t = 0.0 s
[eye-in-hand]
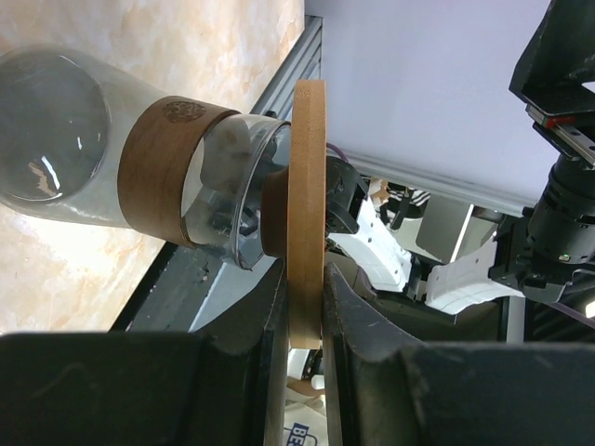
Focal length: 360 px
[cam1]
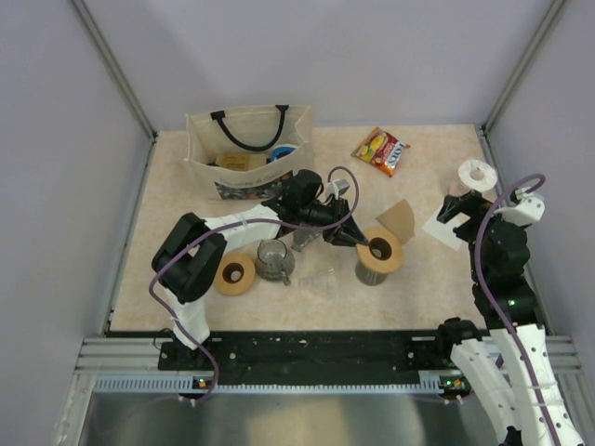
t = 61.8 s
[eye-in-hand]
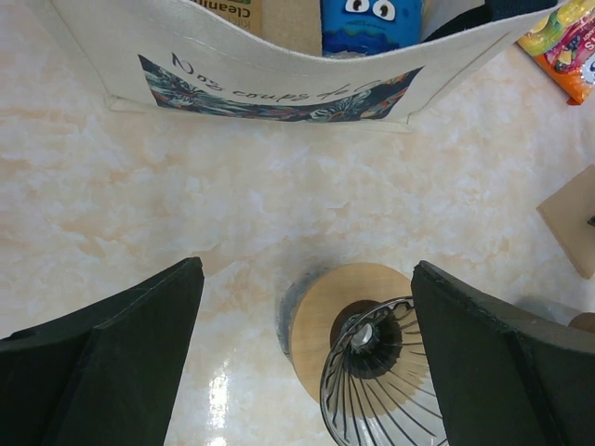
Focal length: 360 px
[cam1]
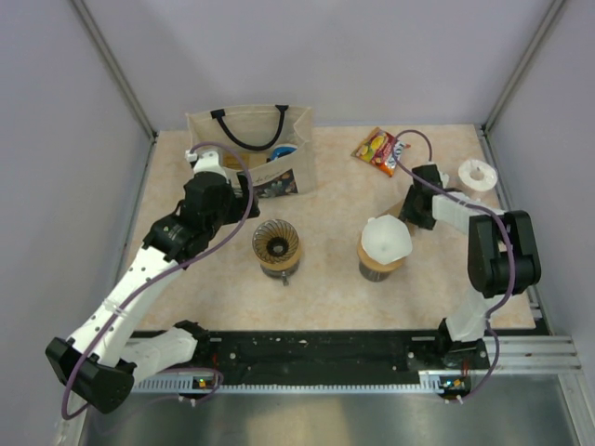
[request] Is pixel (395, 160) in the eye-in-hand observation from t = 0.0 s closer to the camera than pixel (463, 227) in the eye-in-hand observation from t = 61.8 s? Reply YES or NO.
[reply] NO
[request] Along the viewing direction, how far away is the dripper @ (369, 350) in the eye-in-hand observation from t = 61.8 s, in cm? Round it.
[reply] 29
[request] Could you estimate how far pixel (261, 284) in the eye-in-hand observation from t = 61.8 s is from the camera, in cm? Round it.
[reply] 38
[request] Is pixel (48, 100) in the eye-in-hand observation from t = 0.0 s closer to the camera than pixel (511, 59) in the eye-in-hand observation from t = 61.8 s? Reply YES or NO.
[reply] YES
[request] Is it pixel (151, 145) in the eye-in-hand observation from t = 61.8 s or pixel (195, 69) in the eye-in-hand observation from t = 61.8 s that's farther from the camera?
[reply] pixel (151, 145) in the eye-in-hand observation from t = 61.8 s
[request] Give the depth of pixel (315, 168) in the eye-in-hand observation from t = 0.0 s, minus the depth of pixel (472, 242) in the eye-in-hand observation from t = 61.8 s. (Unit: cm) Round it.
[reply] -32
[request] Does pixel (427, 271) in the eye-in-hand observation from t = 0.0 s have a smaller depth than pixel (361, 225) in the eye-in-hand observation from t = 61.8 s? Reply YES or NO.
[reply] NO
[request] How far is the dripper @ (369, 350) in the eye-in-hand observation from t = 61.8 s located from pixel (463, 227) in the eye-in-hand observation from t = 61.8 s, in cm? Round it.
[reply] 22
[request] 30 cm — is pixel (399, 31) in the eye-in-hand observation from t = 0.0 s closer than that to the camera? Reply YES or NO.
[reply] NO
